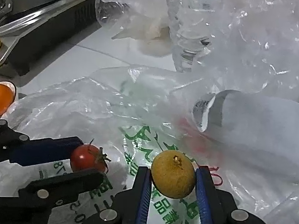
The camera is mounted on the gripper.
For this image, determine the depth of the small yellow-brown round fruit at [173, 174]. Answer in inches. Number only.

4.3

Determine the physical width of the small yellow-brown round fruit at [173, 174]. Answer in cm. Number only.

2.3

